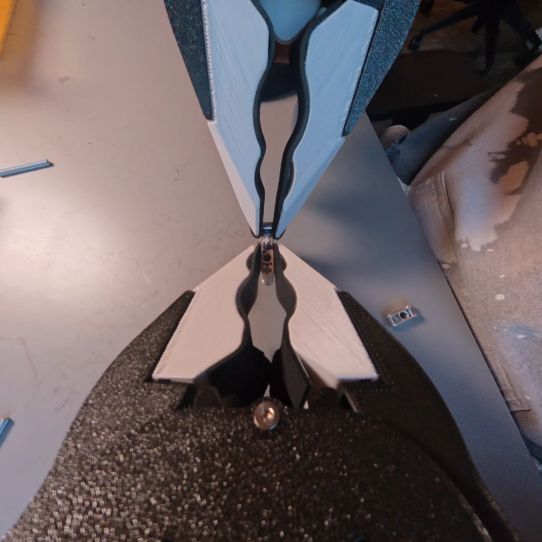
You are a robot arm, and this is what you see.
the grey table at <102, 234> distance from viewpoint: 18 cm.
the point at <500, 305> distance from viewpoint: 13 cm.
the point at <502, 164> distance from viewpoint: 18 cm.
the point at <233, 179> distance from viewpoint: 12 cm.
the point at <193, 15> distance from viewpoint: 8 cm.
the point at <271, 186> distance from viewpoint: 20 cm.
